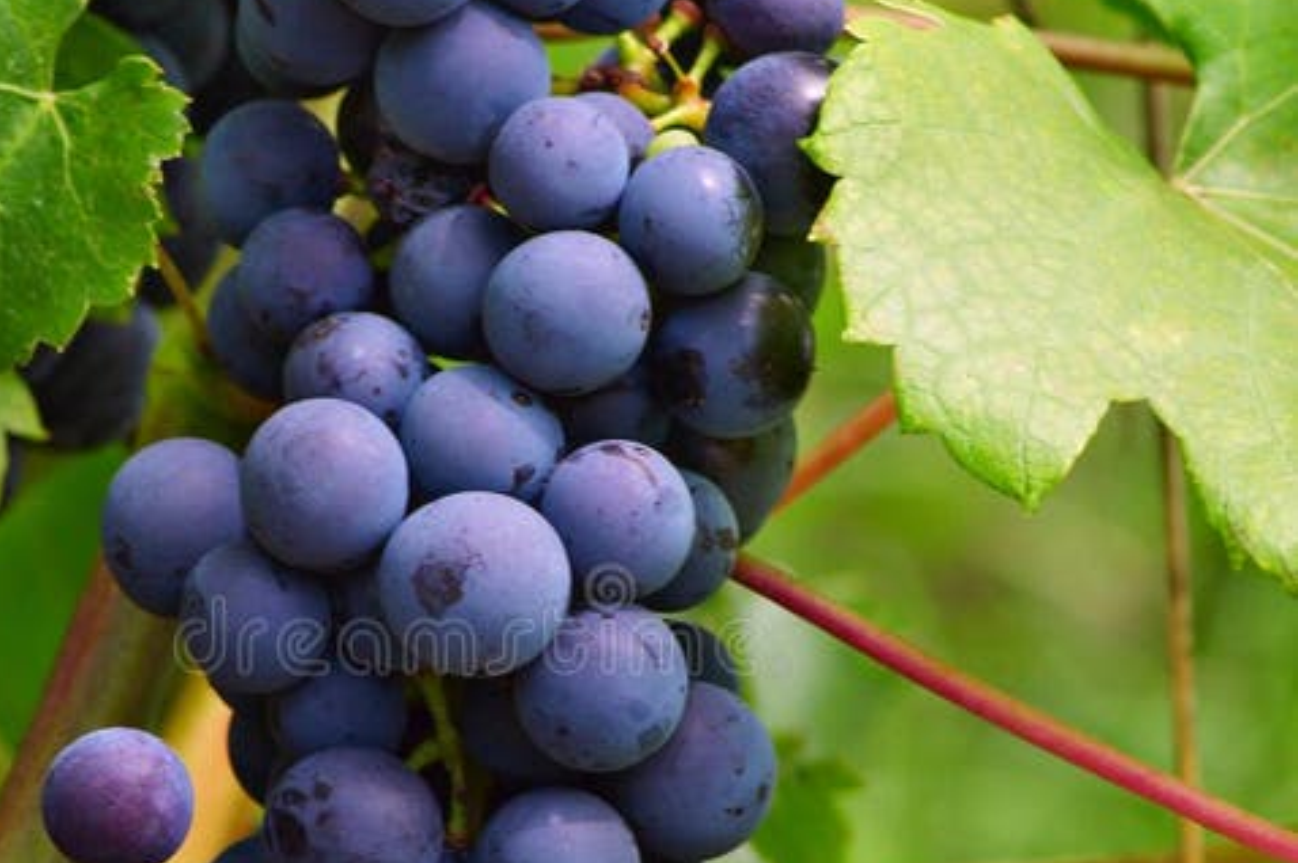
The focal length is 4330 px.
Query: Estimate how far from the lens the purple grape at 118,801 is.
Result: 35 cm
